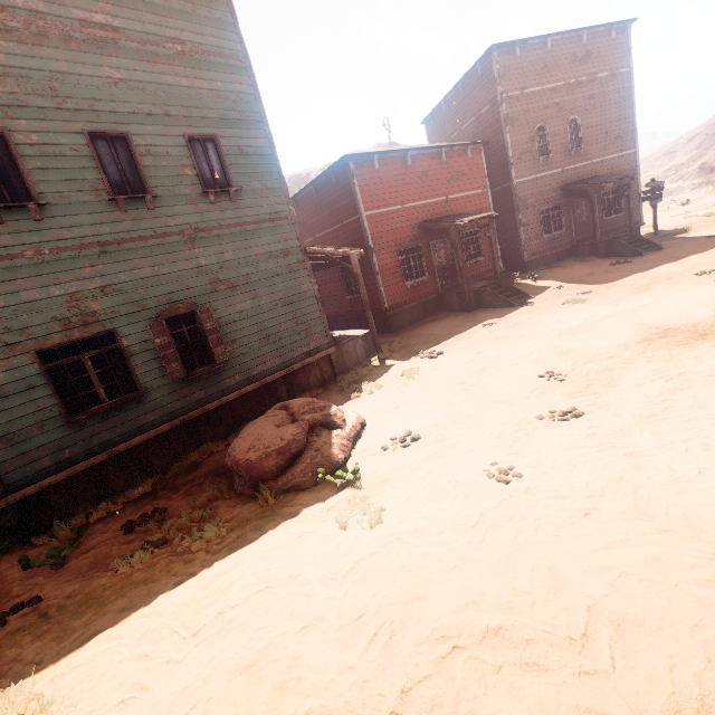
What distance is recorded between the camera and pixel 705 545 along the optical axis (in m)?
2.78

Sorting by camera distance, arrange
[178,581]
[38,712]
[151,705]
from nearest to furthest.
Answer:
[151,705] → [38,712] → [178,581]

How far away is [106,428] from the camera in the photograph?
24.3 feet

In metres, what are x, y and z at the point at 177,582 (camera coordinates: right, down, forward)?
(-2.05, 2.56, 4.07)

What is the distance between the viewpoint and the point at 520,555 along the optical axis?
3174 millimetres

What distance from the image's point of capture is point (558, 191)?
1927cm

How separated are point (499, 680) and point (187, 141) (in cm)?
1056

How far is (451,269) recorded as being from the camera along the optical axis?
64.9 feet

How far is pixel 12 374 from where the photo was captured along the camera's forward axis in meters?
6.46

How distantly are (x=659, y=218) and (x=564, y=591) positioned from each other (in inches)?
1548

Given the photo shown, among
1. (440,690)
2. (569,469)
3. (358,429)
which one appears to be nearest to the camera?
(440,690)

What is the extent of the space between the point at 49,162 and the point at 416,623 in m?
9.43

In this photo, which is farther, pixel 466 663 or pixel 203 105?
pixel 203 105

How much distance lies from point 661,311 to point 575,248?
12.4 meters

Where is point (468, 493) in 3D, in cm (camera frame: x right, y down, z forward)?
(137, 167, 440)

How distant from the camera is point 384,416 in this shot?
7.93 metres

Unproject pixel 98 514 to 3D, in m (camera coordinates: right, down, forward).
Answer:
(-5.04, 3.06, 6.97)

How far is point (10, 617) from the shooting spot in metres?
4.34

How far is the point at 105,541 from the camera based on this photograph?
6090 millimetres

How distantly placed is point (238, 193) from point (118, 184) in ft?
27.8

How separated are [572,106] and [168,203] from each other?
20.9 meters

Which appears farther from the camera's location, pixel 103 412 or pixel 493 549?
pixel 103 412

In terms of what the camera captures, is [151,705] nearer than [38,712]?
Yes
